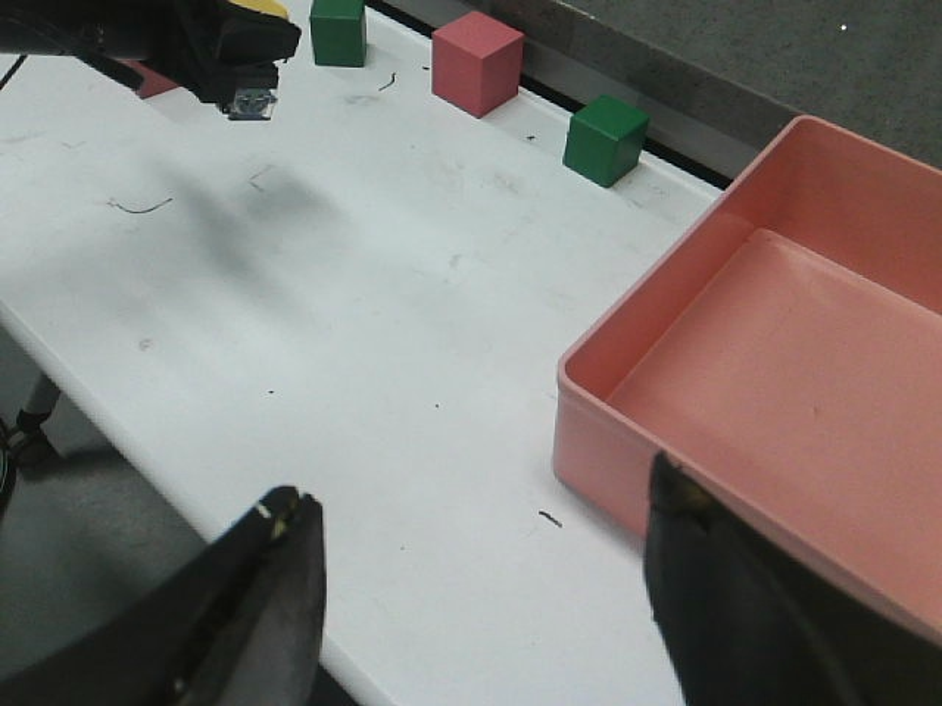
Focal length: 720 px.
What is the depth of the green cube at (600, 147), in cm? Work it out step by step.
True size ≈ 6.6 cm
Edges: (586, 176), (623, 102)
Apparent size = √((623 - 586)² + (176 - 102)²) = 83 px
Distance from the camera = focal length · true size / apparent size = 720 · 6.6 / 83 = 57.3 cm
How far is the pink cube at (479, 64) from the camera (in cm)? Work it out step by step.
True size ≈ 8.1 cm
Edges: (433, 64), (521, 64)
Apparent size = 521 - 433 = 88 px
Distance from the camera = focal length · true size / apparent size = 720 · 8.1 / 88 = 66.3 cm
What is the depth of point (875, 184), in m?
0.51
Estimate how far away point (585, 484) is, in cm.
41.9
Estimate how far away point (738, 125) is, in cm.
57.8
